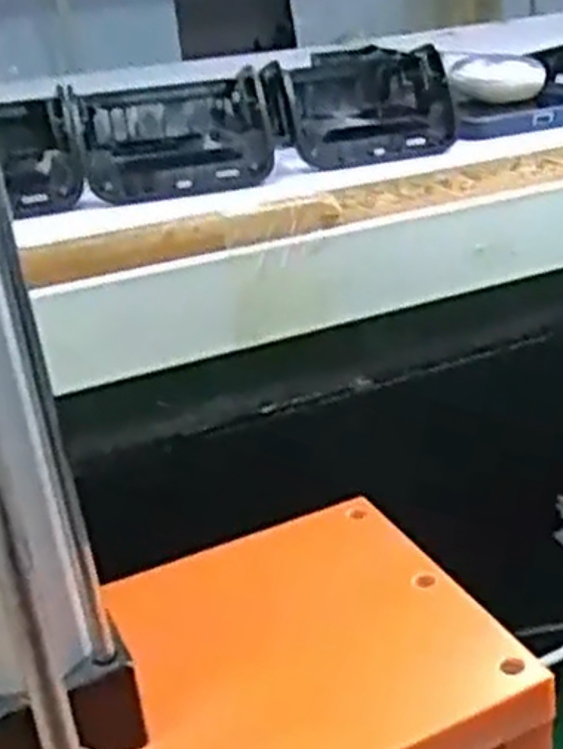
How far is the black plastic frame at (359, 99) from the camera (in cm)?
49.9
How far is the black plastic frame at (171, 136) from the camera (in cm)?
45.1
